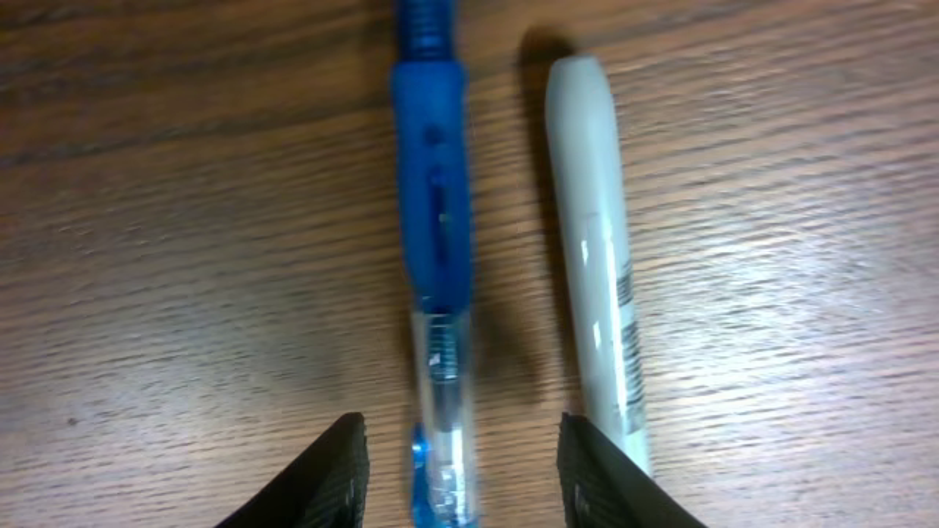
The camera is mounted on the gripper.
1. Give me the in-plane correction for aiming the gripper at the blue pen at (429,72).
left 1 cm, up 7 cm
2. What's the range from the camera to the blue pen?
7 cm
